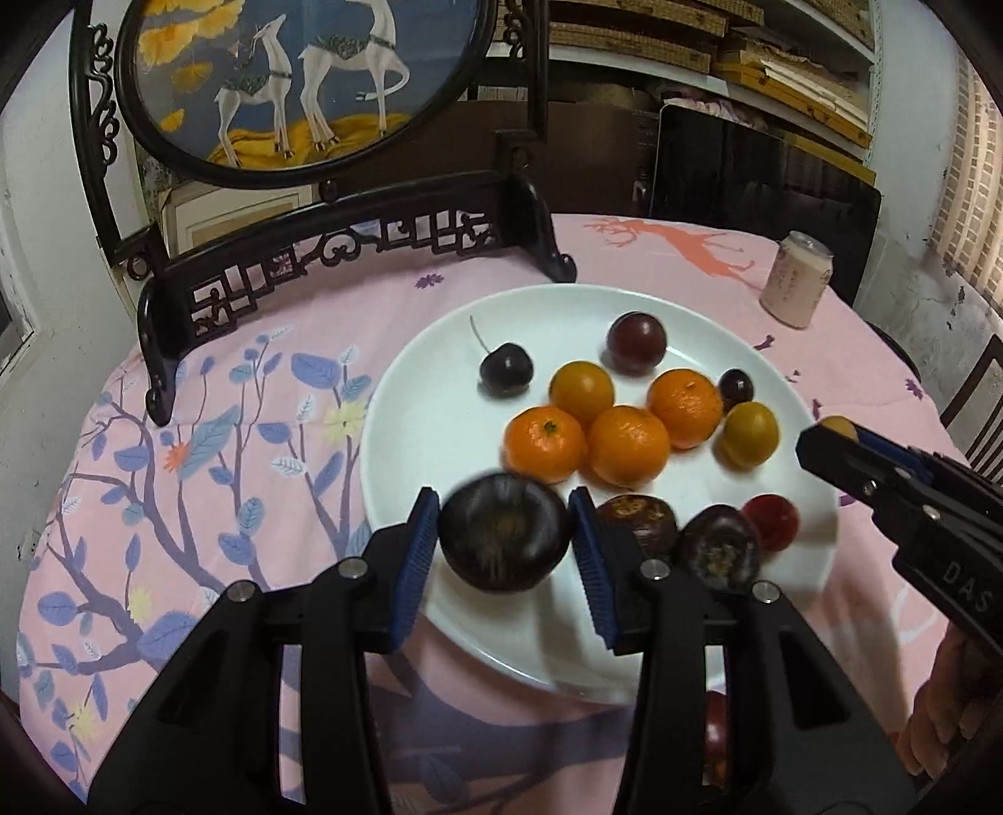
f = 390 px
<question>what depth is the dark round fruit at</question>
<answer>0.104 meters</answer>
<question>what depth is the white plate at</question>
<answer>0.213 meters</answer>
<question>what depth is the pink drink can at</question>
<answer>0.289 meters</answer>
